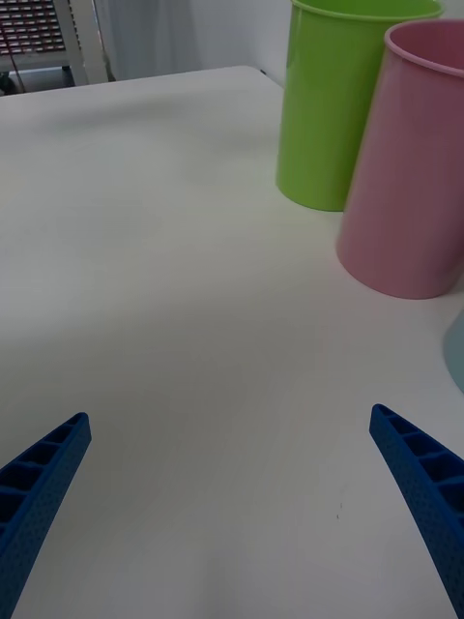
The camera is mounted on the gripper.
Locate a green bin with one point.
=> x=338, y=106
